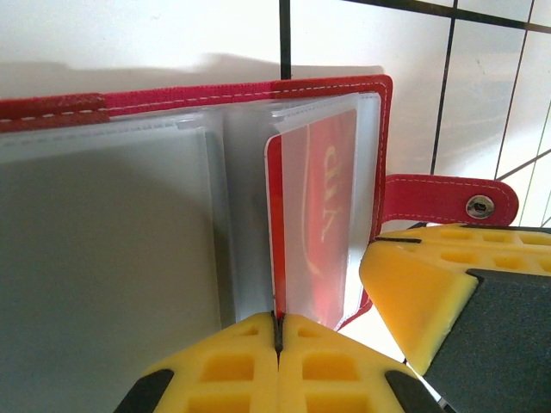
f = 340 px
The depth of pixel 439,101 exceeds that of pixel 300,265 by 6.7 cm.
Relative to the camera, pixel 331,47 sits at a depth of 10.6 cm.
In camera coordinates, pixel 215,257 has a depth of 8.9 cm.
